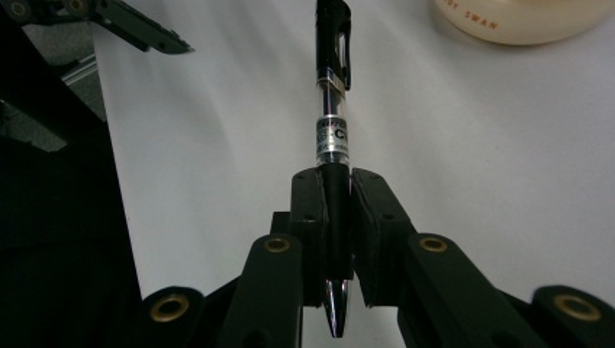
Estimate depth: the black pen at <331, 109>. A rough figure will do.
11 cm
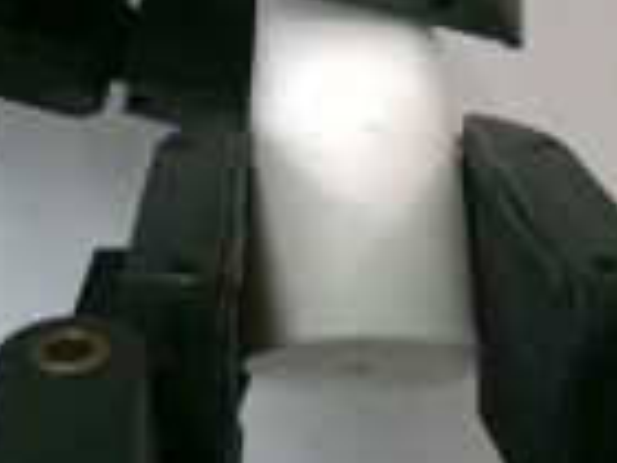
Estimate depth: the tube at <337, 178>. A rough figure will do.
9 cm
